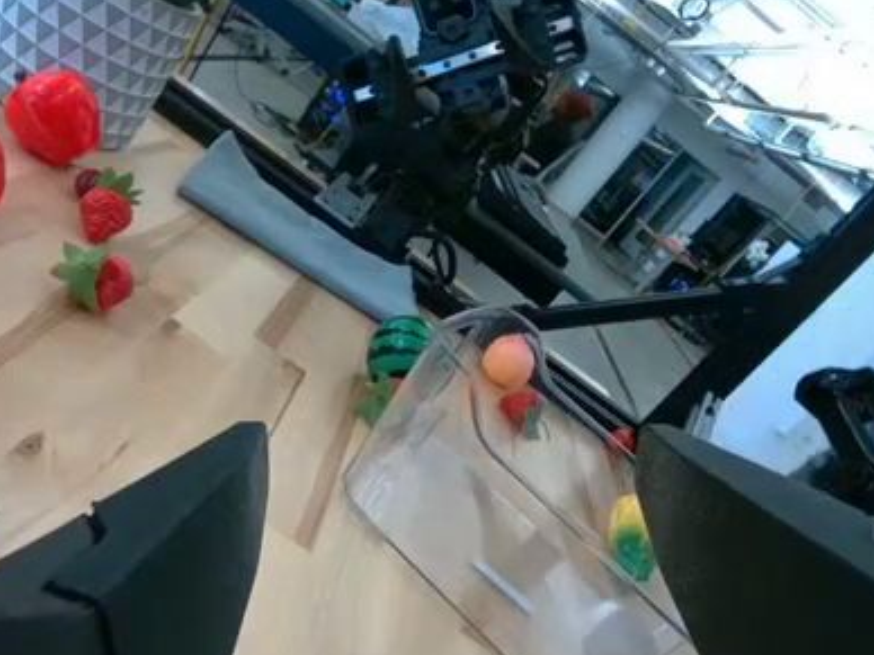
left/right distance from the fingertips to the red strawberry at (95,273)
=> Left by 5.6 inches
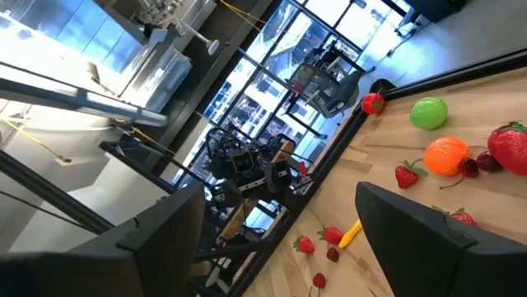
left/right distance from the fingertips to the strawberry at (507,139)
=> Right by 9.1 inches
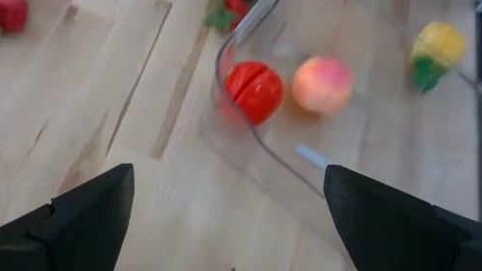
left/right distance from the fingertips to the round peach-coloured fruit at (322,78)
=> Right by 3.7 inches
